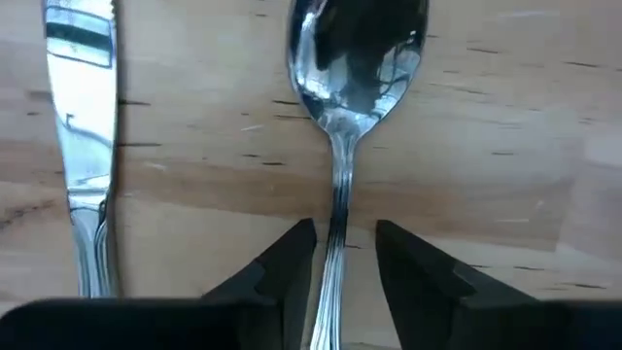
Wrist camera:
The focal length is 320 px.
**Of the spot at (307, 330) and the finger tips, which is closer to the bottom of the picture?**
the spot at (307, 330)

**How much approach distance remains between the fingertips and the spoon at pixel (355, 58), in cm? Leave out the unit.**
0.9

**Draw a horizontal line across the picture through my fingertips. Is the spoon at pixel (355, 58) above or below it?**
above

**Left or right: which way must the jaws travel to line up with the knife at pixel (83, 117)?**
left

